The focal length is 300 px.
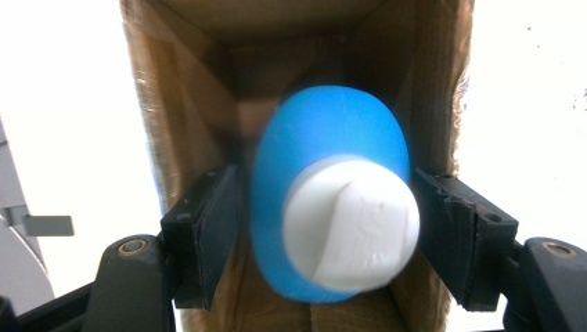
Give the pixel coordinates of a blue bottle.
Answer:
(332, 166)

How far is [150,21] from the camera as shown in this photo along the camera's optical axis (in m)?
0.091

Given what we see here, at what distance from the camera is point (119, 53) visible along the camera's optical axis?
0.809ft

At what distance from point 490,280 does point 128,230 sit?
305 mm

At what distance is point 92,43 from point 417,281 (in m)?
0.291

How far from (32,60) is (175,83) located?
9.40 inches

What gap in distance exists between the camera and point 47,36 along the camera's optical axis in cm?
24.7

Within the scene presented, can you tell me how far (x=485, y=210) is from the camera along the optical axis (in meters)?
0.069

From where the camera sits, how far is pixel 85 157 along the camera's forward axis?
0.273 m

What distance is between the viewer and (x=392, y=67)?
0.462ft

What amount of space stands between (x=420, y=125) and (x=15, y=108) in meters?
0.330

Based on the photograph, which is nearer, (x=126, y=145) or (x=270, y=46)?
(x=270, y=46)

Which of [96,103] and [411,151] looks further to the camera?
[96,103]

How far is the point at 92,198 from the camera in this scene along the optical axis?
284 mm

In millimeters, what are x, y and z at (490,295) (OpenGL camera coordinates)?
(47, -31, -71)

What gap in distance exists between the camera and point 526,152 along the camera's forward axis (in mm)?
269

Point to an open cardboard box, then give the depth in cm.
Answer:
[187,104], 11.8 cm

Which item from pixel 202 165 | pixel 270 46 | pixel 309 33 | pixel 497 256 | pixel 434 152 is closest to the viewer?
pixel 497 256

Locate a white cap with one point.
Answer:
(349, 230)

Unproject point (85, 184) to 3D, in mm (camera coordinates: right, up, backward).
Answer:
(-196, -17, -281)
